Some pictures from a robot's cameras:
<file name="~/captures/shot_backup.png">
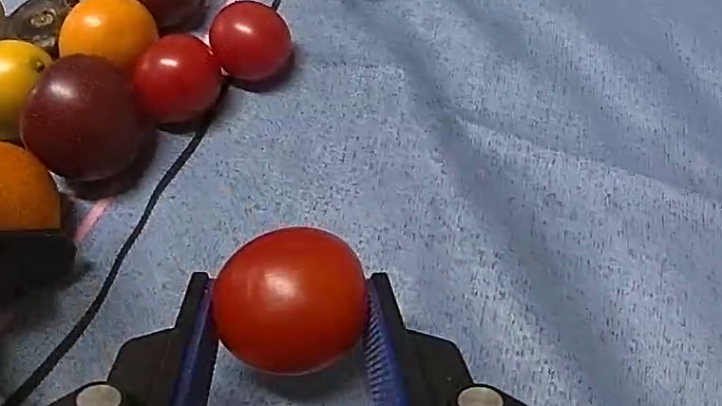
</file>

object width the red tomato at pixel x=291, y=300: 2.9 centimetres
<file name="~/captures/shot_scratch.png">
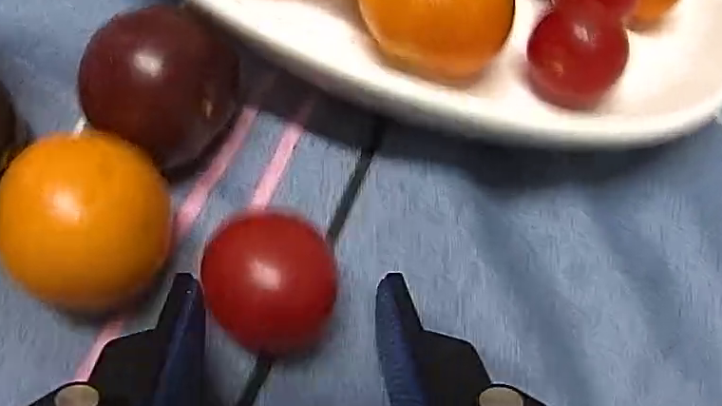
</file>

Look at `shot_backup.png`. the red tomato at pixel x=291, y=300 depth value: 10.1 centimetres
